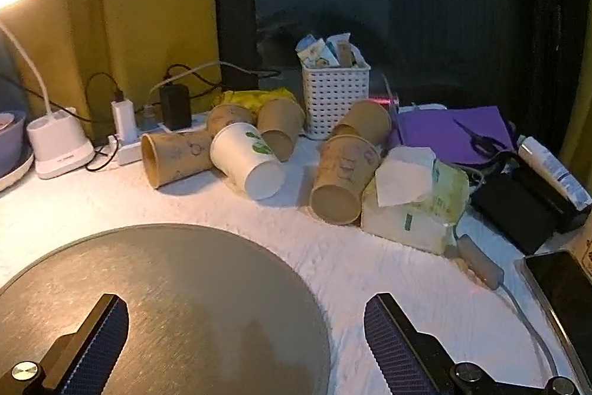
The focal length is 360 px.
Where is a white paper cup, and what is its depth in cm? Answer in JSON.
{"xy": [242, 154], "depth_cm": 41.1}
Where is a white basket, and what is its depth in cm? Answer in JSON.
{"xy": [331, 90], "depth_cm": 51.3}
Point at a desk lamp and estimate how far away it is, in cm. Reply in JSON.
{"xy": [62, 146], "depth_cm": 52.7}
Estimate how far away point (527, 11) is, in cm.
67.4
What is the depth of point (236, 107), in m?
0.516
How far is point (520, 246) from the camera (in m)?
0.295
